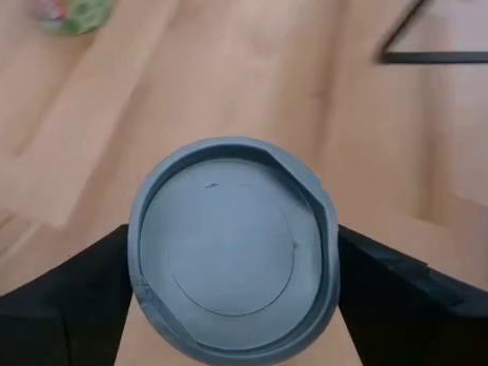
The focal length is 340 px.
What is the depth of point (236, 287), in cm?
9.6
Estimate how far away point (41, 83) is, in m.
0.24
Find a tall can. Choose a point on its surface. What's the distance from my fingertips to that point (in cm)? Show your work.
Where the fingertips would meet: at (235, 236), depth ≈ 10.9 cm
Tall can: at (72, 8), depth ≈ 24.1 cm
Ahead = object depth − fingertip depth = 24.1 − 10.9 = 13.2 cm
Right of the fingertips ≈ -10.3 cm
Down from the fingertips ≈ -13.9 cm
Distance = √(ahead² + right² + down²) = √(13.2² + (-10.3)² + (-13.9)²) = 21.8 cm
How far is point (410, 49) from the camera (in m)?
0.28
